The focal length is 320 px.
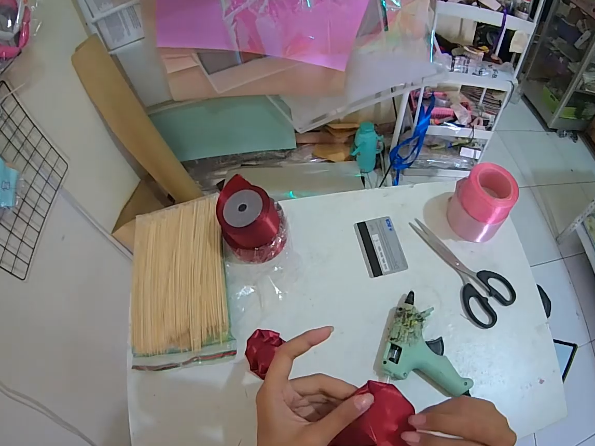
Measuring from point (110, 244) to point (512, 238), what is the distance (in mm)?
1091

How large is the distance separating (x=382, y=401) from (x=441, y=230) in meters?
0.289

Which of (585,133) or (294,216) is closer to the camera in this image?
(294,216)

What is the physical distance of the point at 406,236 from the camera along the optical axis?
41.9cm

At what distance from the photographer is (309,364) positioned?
0.351m

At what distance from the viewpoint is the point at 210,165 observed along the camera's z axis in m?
1.384

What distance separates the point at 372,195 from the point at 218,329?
0.285 m

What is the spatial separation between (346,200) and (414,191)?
105mm

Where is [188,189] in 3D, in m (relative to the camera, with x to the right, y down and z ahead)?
(-0.409, -0.130, 1.143)

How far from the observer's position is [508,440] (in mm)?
147

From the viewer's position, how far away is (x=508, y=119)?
56.89 inches

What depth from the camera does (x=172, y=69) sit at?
84.8cm

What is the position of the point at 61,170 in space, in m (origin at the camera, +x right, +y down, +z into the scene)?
(-0.643, -0.155, 0.682)

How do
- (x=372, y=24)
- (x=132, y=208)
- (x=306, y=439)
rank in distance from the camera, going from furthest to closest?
(x=132, y=208) > (x=372, y=24) > (x=306, y=439)

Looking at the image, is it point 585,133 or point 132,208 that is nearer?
point 132,208

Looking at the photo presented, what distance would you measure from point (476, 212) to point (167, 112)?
3.476 ft

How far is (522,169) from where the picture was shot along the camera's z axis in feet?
4.166

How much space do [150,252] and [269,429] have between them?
32.1 centimetres

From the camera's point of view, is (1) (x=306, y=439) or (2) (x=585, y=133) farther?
(2) (x=585, y=133)

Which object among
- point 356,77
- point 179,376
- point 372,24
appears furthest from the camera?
point 356,77

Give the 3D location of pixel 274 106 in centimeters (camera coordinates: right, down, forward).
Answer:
(-8.1, -38.5, 100.8)

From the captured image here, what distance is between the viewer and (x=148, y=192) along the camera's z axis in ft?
3.742

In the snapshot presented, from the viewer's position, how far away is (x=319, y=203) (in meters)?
0.465
